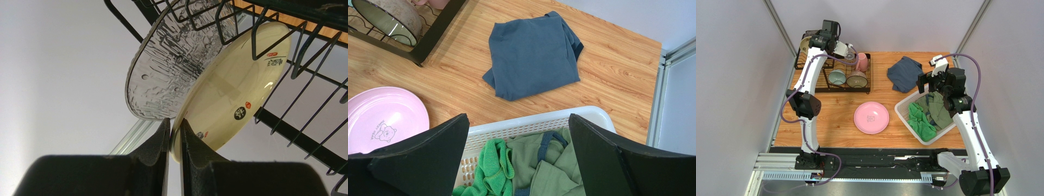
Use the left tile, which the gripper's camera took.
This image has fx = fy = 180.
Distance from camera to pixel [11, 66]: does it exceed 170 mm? Yes.
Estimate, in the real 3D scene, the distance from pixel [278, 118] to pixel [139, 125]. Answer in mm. Pixel [278, 118] and pixel [139, 125] sit about 365 mm from each other.
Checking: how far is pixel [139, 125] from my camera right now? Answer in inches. Seen from the camera, pixel [139, 125] lies at a depth of 20 in.
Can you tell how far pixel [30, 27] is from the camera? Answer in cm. From the lens, pixel [30, 27] is about 23 cm away.
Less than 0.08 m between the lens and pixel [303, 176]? Yes.
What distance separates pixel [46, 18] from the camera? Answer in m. From where the picture was taken, pixel [46, 18] is about 0.23 m away.
